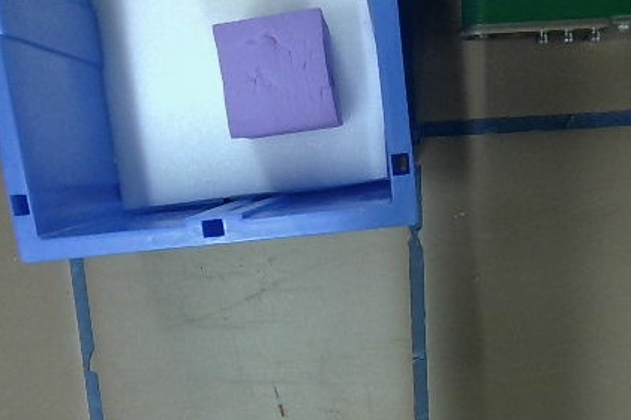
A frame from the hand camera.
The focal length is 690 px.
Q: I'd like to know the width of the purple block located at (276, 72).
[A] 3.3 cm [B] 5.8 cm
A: B
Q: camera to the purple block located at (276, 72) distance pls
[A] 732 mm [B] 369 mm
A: B
